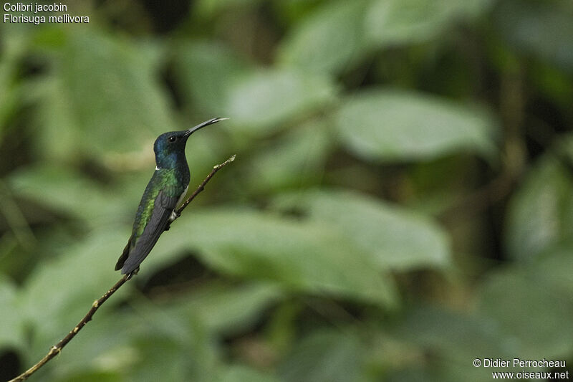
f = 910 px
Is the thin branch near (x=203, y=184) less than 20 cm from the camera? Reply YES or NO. NO
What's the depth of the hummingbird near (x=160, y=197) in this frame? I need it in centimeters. around 50.4 cm
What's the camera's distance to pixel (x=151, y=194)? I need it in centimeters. around 51.4 cm
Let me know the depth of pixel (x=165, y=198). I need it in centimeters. around 49.9 cm
